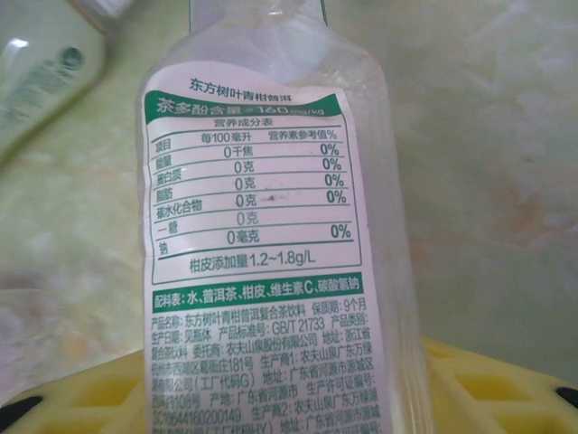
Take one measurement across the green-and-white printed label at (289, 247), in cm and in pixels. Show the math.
Actual size: about 4.2 cm
Opposite edges: (146, 250), (369, 246)
Size in the image = sqrt((369 - 146)^2 + (250 - 246)^2) = 223 px
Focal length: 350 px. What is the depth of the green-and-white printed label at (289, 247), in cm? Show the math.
Depth = focal length * actual size / size in the image = 350 * 4.2 / 223 = 6.6 cm
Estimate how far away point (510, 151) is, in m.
0.161
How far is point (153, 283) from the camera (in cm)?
6.3
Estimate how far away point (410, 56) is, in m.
0.185
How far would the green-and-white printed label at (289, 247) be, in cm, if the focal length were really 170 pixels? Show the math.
Depth = focal length * actual size / size in the image = 170 * 4.2 / 223 = 3.2 cm
